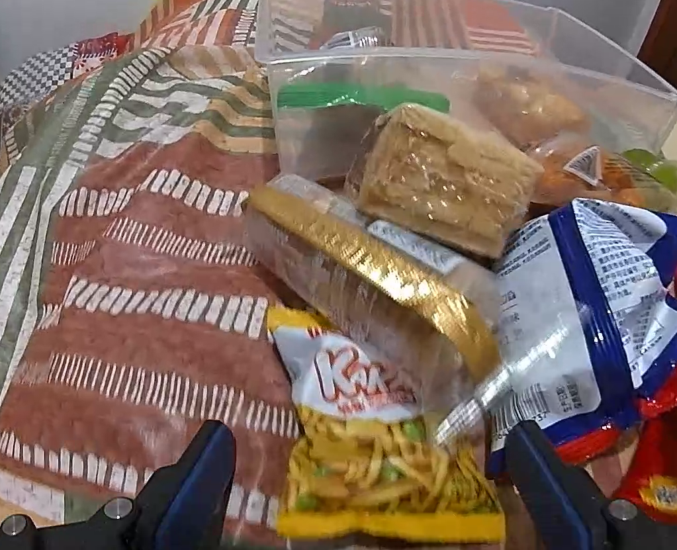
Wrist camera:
(1) Do you think pixel (x=318, y=22) or pixel (x=401, y=197) is closer to the camera?
Solution: pixel (x=401, y=197)
(2) Give me the range from the camera to pixel (x=96, y=368). [mm]
Solution: about 131 mm
(3) Camera distance of pixel (x=452, y=439)? [mm]
Solution: about 104 mm
